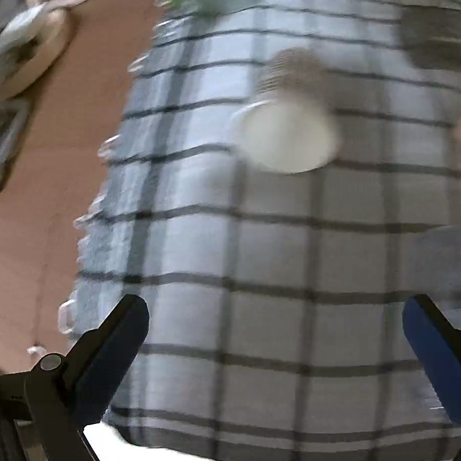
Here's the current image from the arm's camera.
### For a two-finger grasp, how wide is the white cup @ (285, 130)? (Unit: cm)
Roughly 6.5 cm.

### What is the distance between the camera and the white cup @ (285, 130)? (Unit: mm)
Looks like 208 mm.

